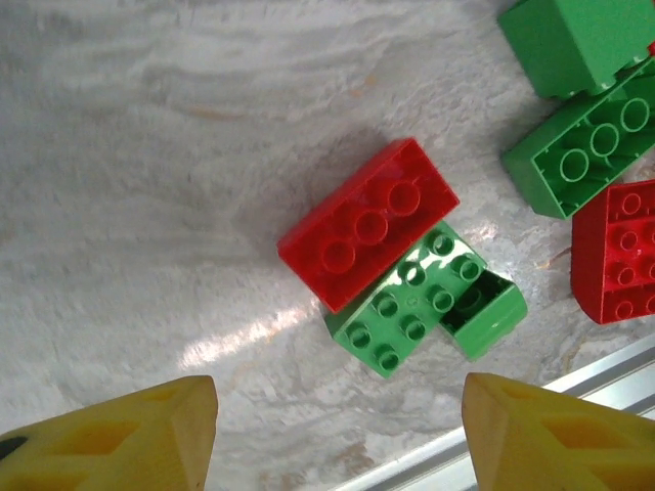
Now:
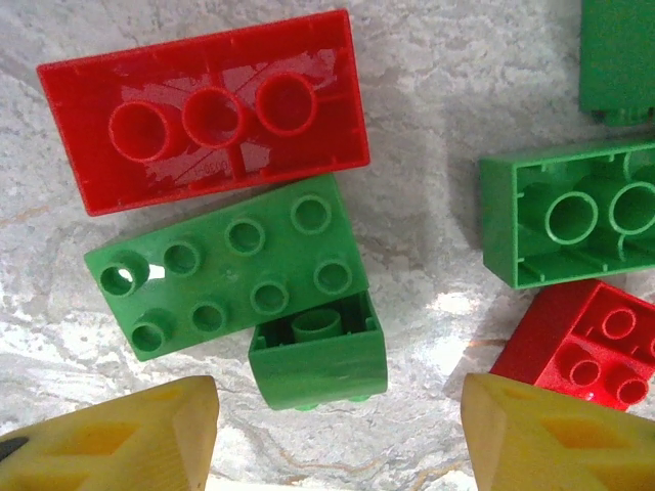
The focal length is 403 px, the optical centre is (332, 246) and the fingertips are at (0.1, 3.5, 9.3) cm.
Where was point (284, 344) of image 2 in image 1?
[465, 323]
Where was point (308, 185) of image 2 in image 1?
[433, 230]
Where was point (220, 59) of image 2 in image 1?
[363, 196]
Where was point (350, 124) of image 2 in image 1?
[441, 188]
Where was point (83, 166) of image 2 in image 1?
[320, 290]
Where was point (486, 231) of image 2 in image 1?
[526, 193]
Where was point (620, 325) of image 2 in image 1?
[633, 204]
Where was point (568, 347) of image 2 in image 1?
[611, 231]
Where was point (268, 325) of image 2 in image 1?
[445, 317]
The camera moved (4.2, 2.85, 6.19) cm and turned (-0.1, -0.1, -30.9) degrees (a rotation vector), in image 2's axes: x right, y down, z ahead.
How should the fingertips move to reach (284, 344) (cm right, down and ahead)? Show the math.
In image 1: (465, 323)
Lens distortion: small
With the camera's turn undone = (465, 323) rotated by (0.1, 0.1, 30.9) degrees = (407, 380)
Shift in x = 407 − 284 = 123 px
Pixels from centre = 407 − 332 = 75 px
Depth = (focal length × move right − pixels from centre × move ahead) ÷ shift = (403 × 4.2 − 75 × 6.19) ÷ 123 = (1692.6 − 464.25) ÷ 123 = 1228.35 ÷ 123 = 10.0 cm
Right of the camera = (x − centre x) × depth ÷ focal length = (284 − 332) × 10.0 ÷ 403 = -1.2 cm
Down from the camera = (y − centre y) × depth ÷ focal length = (344 − 246) × 10.0 ÷ 403 = 2.4 cm
From the fingertips = (right, down, depth) − fingertips = (-1.2, 2.4, 10.0) − (0.1, 3.5, 9.3) = (-1.3, -1.1, 0.7) cm
Would closing now pinch that exact spot? maybe
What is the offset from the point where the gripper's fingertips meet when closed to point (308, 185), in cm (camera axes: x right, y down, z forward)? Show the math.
In image 1: (433, 230)
Lens distortion: small
With the camera's turn undone = (433, 230) rotated by (0.1, 0.1, 30.9) degrees = (428, 284)
Shift in x = 428 − 308 = 120 px
Pixels from centre = 428 − 332 = 96 px
Depth = (focal length × move right − pixels from centre × move ahead) ÷ shift = (403 × 4.2 − 96 × 6.19) ÷ 120 = (1692.6 − 594.24) ÷ 120 = 1098.36 ÷ 120 = 9.2 cm
Right of the camera = (x − centre x) × depth ÷ focal length = (308 − 332) × 9.2 ÷ 403 = -0.5 cm
Down from the camera = (y − centre y) × depth ÷ focal length = (185 − 246) × 9.2 ÷ 403 = -1.4 cm
From the fingertips = (right, down, depth) − fingertips = (-0.5, -1.4, 9.2) − (0.1, 3.5, 9.3) = (-0.6, -4.9, -0.1) cm
Would closing now pinch that exact spot? no
